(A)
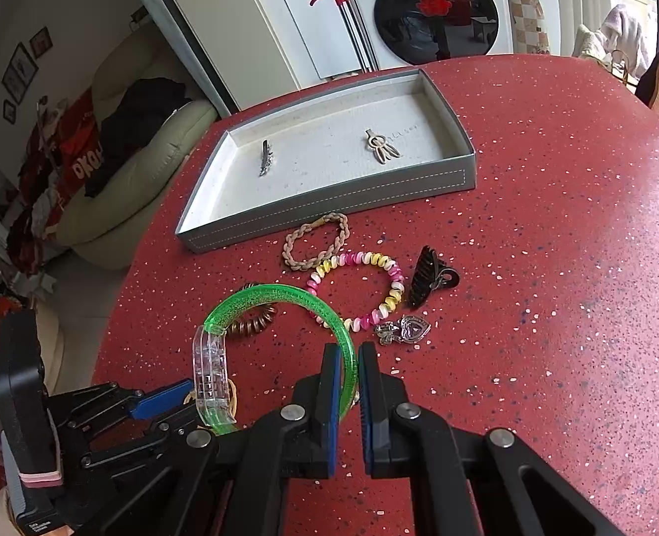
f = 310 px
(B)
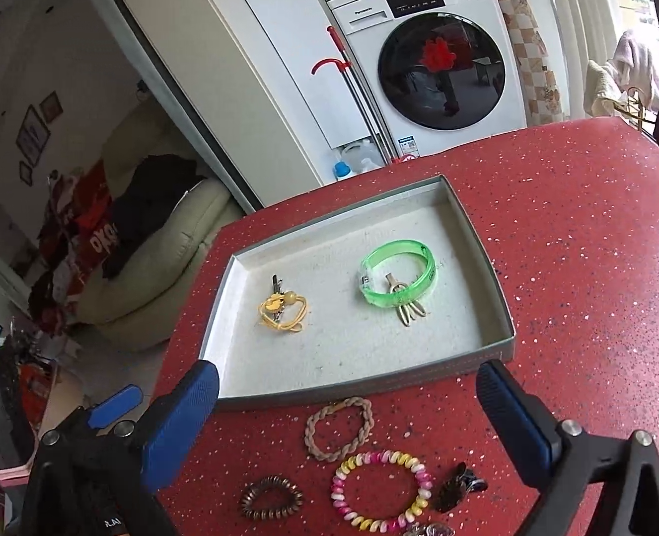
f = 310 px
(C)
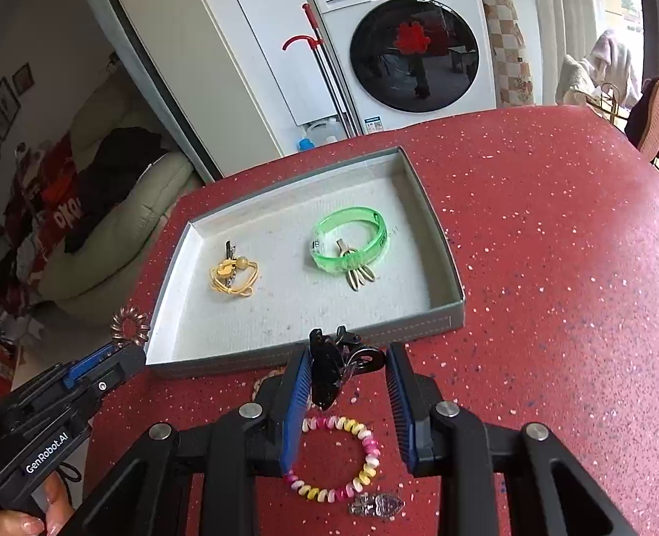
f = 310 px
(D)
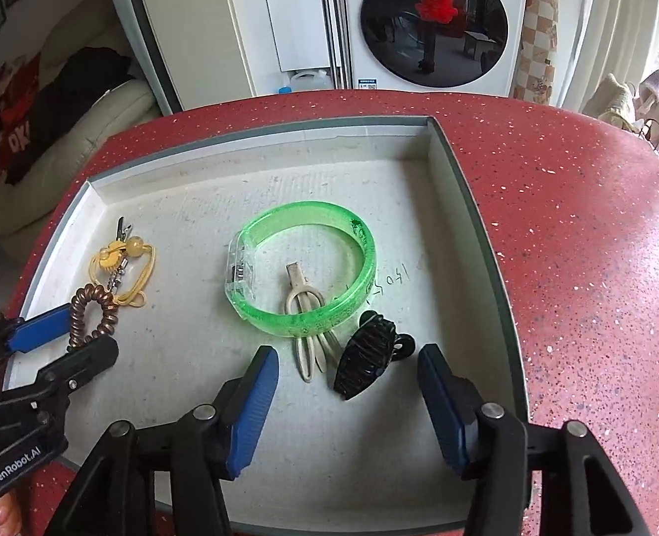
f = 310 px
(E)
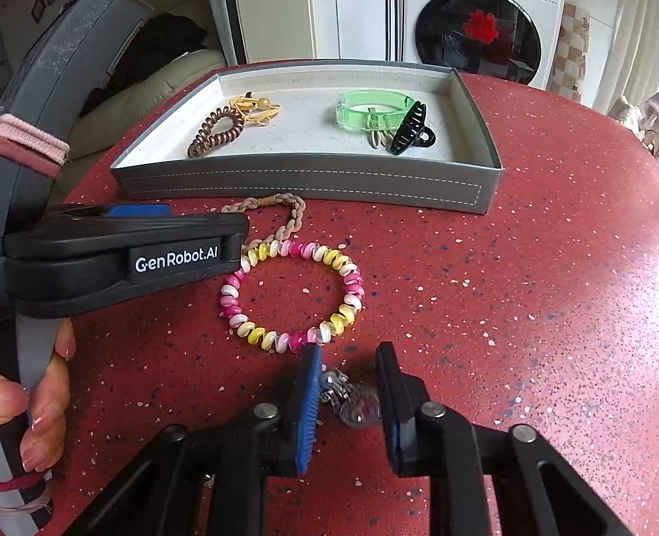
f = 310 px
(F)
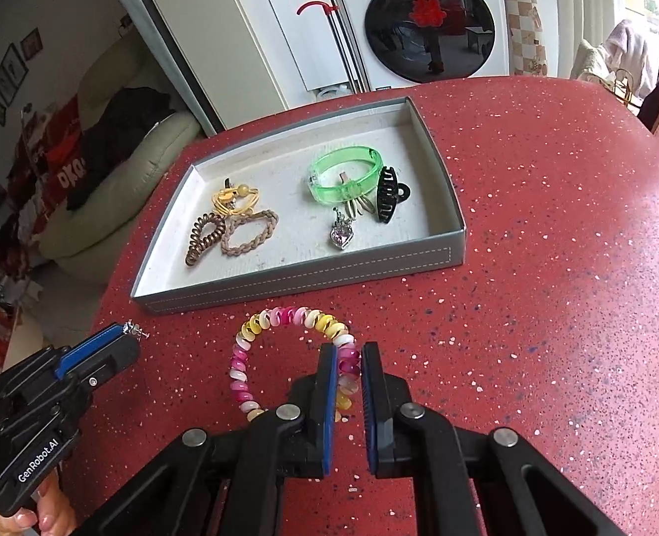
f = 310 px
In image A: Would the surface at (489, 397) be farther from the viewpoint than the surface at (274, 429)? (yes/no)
Yes.
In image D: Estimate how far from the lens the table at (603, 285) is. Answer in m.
0.130
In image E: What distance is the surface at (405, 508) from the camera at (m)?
0.089
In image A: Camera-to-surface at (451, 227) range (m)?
0.216
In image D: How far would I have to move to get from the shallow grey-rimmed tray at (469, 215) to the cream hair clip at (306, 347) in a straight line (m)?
0.096
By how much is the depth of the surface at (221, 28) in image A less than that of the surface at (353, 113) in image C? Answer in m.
0.356
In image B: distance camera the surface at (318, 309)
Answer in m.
0.307
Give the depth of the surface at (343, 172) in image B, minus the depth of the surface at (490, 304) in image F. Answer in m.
1.030
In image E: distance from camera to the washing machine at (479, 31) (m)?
0.768
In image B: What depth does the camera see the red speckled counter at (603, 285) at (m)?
0.176
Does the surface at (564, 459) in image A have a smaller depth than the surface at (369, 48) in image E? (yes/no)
Yes.
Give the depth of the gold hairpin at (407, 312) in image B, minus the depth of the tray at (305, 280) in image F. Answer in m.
0.038
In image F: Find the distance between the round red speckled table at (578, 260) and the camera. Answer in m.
0.166
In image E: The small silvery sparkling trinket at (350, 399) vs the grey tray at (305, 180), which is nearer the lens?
small silvery sparkling trinket
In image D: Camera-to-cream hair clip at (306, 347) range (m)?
0.132
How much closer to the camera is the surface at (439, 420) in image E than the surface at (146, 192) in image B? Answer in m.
1.031
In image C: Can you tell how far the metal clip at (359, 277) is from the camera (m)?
0.259
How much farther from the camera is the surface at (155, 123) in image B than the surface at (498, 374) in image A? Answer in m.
1.079
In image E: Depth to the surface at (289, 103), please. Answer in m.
0.288
